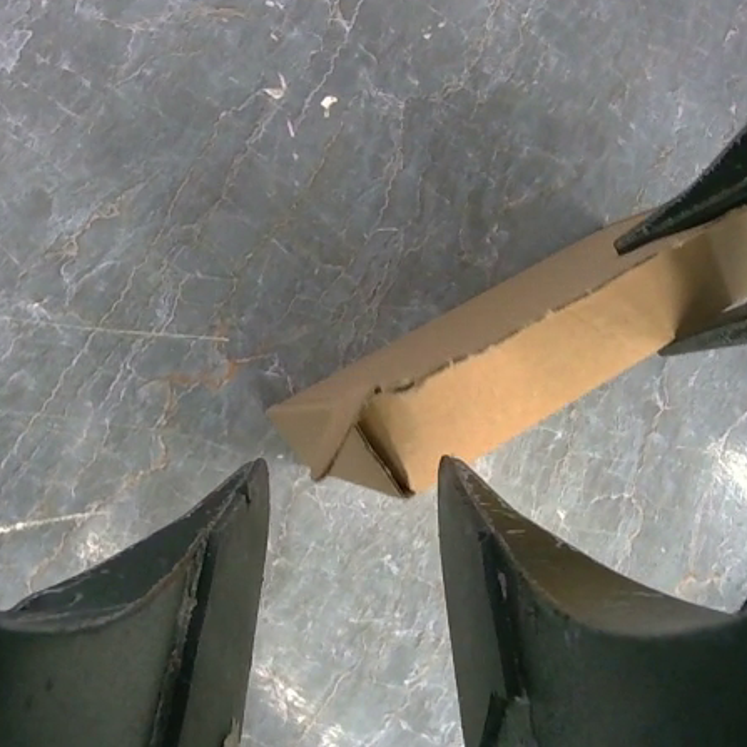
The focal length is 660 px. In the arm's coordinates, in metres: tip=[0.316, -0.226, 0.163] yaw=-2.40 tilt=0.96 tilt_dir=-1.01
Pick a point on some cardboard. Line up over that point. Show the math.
Cardboard: at (520, 351)
Spot straight below the gripper: (273, 457)
Gap right in the image ≈ 0.051 m
Gap up in the image ≈ 0.032 m
Image right, in the arm's axes = (cos(yaw), sin(yaw)) = (cos(-2.40), sin(-2.40)) = (-0.737, -0.675)
Image up, in the arm's axes = (-sin(yaw), cos(yaw)) = (0.675, -0.737)
Move = gap right · image right + gap up · image up = 0.051 · (-0.737, -0.675) + 0.032 · (0.675, -0.737) = (-0.016, -0.058) m
New position = tip + move = (0.316, -0.226) + (-0.016, -0.058) = (0.300, -0.284) m
Length of the move = √((-0.016)² + (-0.058)²) = 0.060 m
Lined up before the move (within 0.02 m)? 0.060 ≥ 0.02, so no
